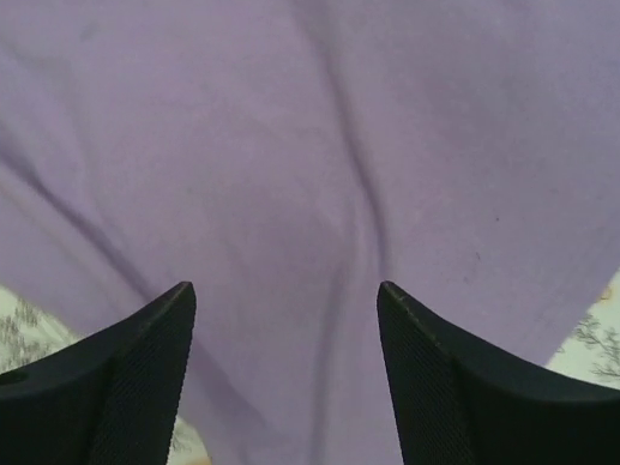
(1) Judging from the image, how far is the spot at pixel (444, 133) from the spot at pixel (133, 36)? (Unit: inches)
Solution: roughly 7.1 inches
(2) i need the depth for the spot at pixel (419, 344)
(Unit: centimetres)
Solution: The depth is 10.1 centimetres.
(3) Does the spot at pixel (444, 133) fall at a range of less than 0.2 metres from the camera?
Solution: No.
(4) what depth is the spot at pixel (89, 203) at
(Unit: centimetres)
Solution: 26.3 centimetres, roughly.
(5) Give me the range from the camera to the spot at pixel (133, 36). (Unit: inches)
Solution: Approximately 10.0 inches.
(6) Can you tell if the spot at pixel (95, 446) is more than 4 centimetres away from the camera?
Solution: Yes.
